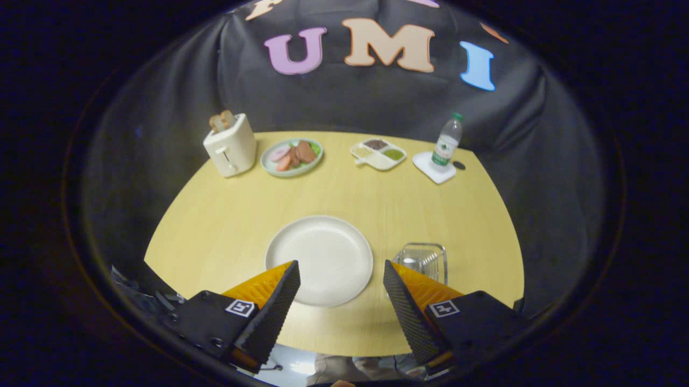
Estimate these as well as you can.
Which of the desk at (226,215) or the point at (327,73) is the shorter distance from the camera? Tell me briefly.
Going with the desk at (226,215).
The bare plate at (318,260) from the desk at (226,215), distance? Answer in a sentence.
The distance is about 11.1 inches.
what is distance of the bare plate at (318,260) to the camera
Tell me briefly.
12.4 inches.
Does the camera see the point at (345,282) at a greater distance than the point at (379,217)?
No.
